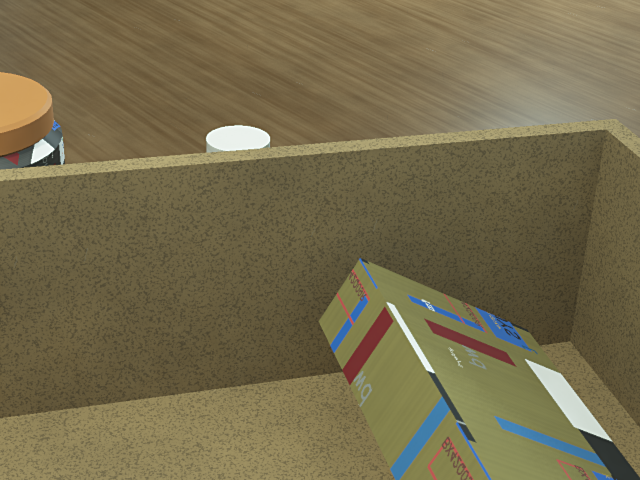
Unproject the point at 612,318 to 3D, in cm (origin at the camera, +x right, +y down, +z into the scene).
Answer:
(13.7, 3.7, 53.0)

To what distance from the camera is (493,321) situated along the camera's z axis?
1.675 ft

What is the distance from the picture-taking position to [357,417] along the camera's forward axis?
0.515 meters

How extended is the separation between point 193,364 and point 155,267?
2.20 inches

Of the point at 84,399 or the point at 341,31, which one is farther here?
the point at 341,31

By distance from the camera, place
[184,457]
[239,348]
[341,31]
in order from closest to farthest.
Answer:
1. [184,457]
2. [239,348]
3. [341,31]

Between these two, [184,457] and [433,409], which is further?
[184,457]

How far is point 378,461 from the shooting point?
489 millimetres

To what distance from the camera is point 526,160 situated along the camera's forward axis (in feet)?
1.686

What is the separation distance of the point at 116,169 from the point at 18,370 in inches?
4.10

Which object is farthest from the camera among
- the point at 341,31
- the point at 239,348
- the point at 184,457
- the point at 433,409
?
the point at 341,31

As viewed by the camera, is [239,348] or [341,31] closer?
[239,348]

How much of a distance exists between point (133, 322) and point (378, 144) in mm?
133

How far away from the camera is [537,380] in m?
0.473

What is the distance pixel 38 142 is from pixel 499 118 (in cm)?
39.8

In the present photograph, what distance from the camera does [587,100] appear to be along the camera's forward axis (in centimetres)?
86.8

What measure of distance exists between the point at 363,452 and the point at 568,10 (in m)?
0.682

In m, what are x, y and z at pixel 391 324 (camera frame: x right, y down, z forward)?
(0.028, 0.033, 0.445)

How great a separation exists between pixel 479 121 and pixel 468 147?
33.0 cm

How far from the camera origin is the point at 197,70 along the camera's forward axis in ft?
2.939

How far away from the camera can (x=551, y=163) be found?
0.518 m

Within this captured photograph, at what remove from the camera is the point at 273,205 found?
490mm

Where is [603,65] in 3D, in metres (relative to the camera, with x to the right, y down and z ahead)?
(0.234, -0.144, 0.937)
